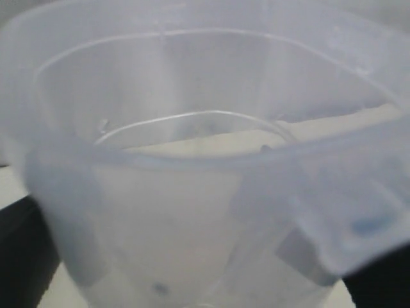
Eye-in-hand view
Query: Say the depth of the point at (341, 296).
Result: about 20.2 centimetres
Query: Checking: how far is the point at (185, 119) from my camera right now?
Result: about 33.2 centimetres
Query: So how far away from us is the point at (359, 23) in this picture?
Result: about 31.9 centimetres
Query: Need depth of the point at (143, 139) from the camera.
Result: about 32.3 centimetres
